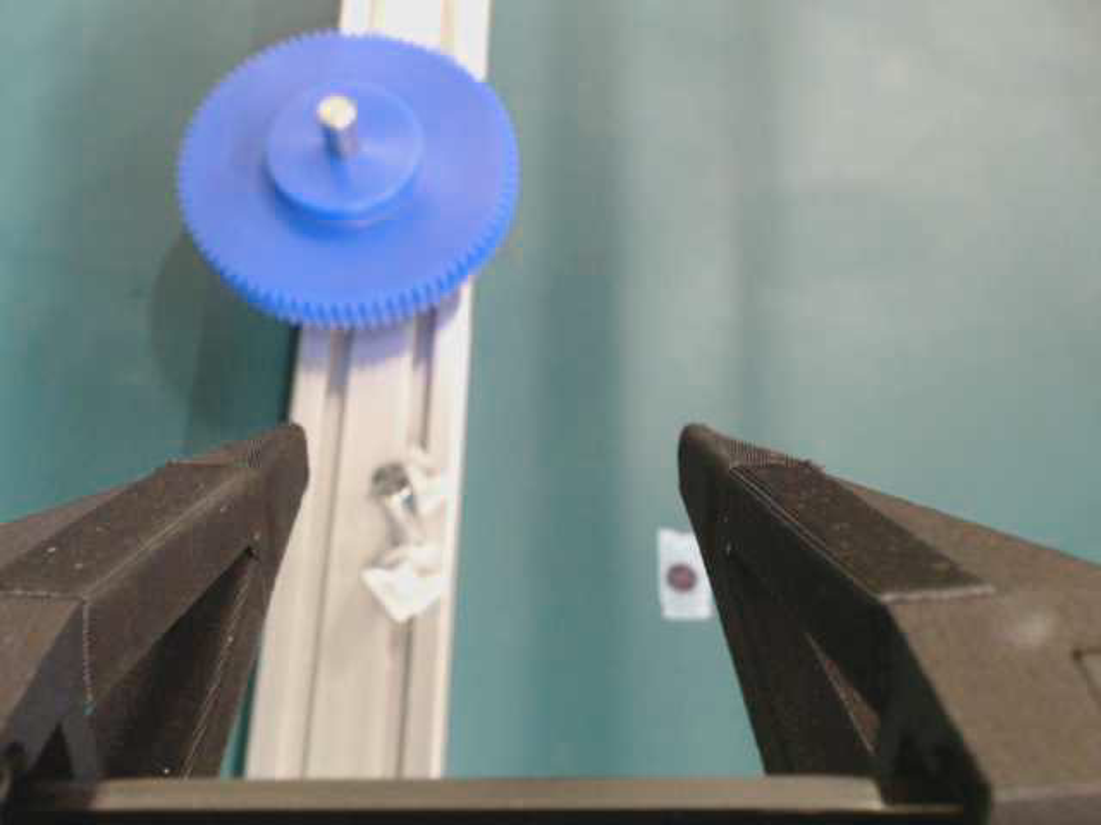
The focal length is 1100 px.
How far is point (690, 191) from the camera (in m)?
0.443
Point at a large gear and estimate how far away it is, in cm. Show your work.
Pixel: (353, 232)
Edge pixels: (178, 164), (516, 198)
Apparent size = sqrt((516 - 178)^2 + (198 - 164)^2) = 340 px
Physical size ≈ 11.8 cm
Distance from the camera = focal length * physical size / apparent size = 1100 * 11.8 / 340 = 38.2 cm
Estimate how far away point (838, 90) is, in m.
0.460
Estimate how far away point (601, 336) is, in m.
0.418
